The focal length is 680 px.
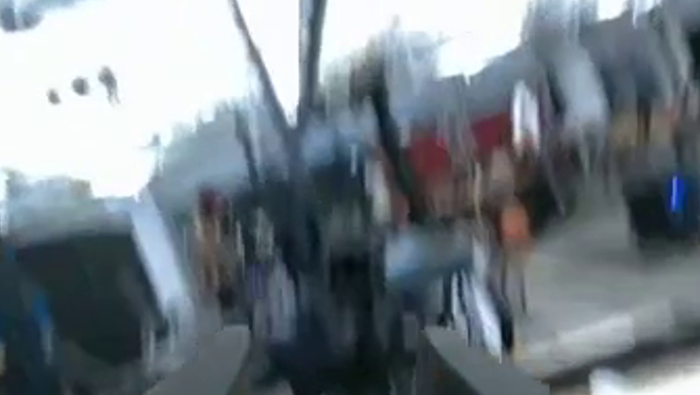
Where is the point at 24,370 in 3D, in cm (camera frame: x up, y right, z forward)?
(-19.5, -36.7, 71.2)

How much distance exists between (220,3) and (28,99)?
938mm

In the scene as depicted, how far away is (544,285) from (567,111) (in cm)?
91.4

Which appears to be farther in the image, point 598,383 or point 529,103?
point 529,103

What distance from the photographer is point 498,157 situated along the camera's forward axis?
354.0cm

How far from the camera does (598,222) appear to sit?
144.23 inches

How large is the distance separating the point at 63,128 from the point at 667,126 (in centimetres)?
296.5

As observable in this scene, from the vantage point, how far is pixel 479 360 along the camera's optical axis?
0.298 ft

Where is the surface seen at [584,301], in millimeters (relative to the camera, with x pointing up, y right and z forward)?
(-550, 1204, 3638)

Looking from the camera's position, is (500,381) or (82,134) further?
(82,134)

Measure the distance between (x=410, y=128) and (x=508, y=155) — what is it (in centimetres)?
53.3

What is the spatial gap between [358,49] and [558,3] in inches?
40.15

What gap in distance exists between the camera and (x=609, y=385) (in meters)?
0.723

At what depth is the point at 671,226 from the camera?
371.2cm

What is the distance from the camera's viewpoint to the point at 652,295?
3420 millimetres

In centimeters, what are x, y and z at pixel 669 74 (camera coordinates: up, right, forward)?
(61.1, 158.9, 362.2)

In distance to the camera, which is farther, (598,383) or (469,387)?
(598,383)

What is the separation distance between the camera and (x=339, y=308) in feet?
2.044

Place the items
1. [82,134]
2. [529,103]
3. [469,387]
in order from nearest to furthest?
[469,387] < [82,134] < [529,103]

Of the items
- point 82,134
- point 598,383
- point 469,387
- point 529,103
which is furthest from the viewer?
point 529,103

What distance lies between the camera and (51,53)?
9.278 ft

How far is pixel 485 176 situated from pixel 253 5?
1.433 metres

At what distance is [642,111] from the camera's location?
3634mm
